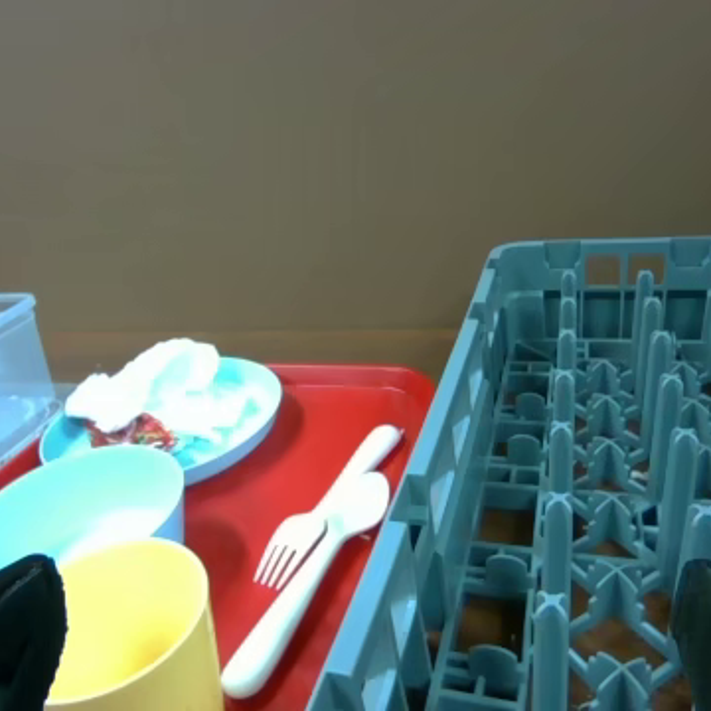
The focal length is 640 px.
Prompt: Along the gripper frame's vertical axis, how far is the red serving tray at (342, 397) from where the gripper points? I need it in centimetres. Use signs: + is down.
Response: 17.8

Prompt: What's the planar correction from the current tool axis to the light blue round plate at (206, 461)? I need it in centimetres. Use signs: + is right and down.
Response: (-11.1, 17.3)

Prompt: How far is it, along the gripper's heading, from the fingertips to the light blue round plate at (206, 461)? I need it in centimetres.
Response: 28.9

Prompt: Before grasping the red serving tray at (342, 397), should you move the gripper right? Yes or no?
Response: no

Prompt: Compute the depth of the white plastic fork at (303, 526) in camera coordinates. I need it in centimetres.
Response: 37.1

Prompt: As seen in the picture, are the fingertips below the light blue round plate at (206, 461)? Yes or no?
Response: yes

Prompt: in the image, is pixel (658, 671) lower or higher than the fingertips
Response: lower

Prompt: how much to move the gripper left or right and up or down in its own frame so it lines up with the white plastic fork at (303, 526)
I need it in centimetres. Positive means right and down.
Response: (-4.0, 17.4)

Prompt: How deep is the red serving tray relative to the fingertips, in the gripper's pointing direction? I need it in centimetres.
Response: 38.9

